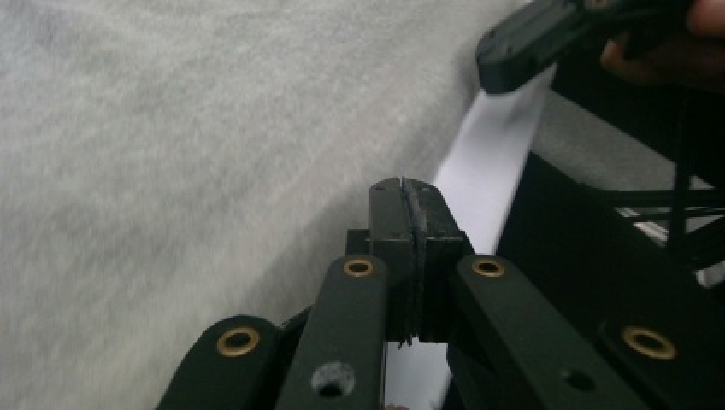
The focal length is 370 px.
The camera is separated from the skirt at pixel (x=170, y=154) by 0.131 meters.
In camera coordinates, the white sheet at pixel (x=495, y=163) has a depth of 0.171 meters.
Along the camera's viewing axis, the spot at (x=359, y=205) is 0.137 meters out.
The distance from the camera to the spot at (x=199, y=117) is 0.143 meters.
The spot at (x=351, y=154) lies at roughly 0.151 meters from the camera.
